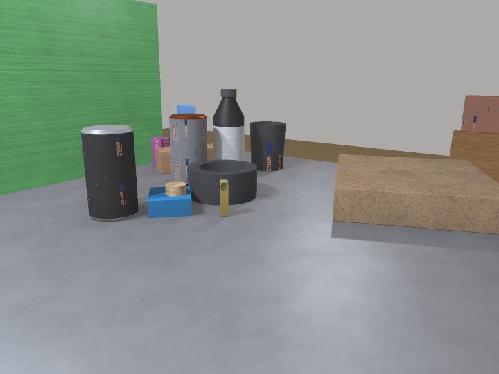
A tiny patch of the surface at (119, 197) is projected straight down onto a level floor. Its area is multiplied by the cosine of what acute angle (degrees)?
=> 90°.
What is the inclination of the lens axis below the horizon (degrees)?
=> 15°.
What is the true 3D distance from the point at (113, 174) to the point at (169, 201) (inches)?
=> 3.2 inches.
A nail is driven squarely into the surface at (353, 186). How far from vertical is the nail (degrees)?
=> 2°.
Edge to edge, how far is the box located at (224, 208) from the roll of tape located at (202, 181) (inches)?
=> 1.5 inches.
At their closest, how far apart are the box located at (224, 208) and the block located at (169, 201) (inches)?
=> 1.5 inches.
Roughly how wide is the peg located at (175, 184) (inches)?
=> 1.2 inches.
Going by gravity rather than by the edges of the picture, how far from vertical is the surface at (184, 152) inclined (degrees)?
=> 0°.
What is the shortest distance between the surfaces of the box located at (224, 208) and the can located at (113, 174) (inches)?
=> 4.5 inches.
